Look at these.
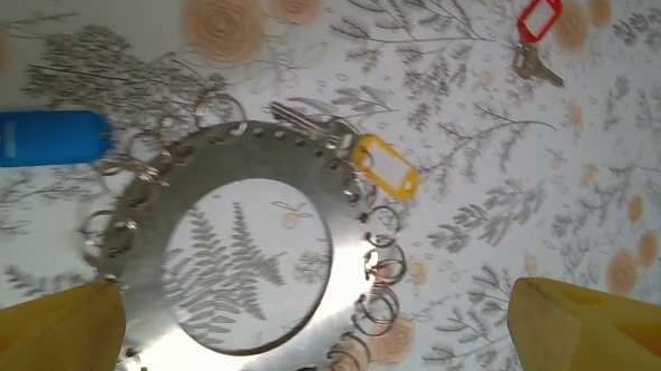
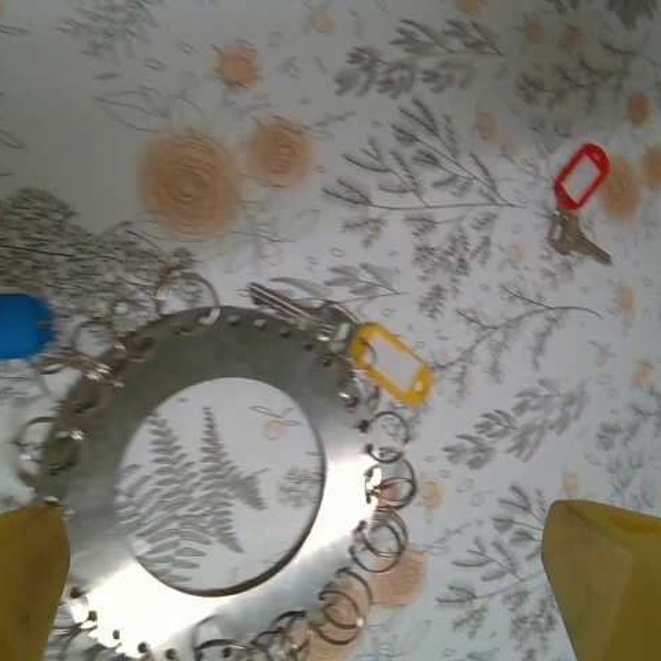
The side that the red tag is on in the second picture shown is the right.
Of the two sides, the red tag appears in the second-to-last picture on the right.
